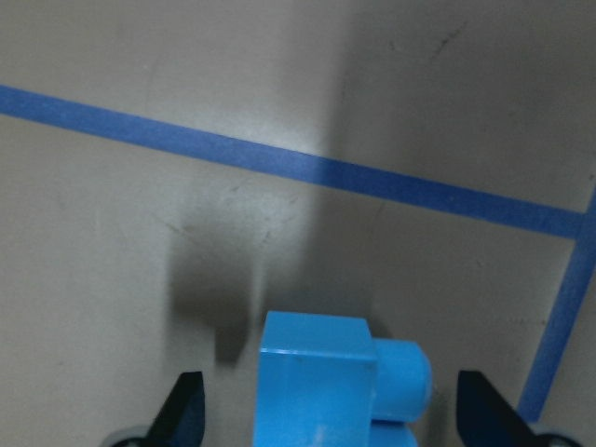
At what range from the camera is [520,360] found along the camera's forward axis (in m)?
0.17

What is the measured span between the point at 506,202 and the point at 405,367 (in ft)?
0.23

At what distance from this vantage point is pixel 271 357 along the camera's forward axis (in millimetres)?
134

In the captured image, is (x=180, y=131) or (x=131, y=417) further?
(x=131, y=417)

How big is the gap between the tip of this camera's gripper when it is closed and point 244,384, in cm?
3.7

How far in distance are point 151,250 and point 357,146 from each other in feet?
0.28

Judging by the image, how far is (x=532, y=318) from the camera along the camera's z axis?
0.16m

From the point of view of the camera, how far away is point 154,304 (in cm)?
16.5

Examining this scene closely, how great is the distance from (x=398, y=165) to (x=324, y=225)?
34 millimetres

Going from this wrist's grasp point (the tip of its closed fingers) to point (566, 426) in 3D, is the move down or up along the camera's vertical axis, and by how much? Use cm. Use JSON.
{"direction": "down", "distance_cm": 2.3}

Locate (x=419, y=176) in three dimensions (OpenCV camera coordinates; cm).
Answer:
(4.2, -1.7, 15.4)

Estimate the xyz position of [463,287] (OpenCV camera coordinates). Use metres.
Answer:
(0.061, 0.023, 0.161)

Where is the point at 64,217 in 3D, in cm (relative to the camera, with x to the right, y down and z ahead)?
(-8.7, -0.3, 15.9)

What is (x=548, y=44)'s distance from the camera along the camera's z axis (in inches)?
5.68

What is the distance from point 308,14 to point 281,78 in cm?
2.2

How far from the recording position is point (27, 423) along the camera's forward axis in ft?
0.58

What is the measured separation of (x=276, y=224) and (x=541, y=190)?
0.314 feet

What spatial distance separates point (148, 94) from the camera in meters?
0.15

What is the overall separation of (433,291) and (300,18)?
108 millimetres

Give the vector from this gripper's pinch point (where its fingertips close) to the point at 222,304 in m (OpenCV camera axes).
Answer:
(-0.042, -0.027, 0.004)

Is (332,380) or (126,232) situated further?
(126,232)

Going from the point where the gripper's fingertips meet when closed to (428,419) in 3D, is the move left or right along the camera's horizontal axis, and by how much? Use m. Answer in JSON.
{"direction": "right", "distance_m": 0.039}

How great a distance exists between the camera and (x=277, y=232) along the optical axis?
159 millimetres

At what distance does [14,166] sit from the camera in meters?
0.16

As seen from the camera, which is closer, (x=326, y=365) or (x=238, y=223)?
(x=326, y=365)
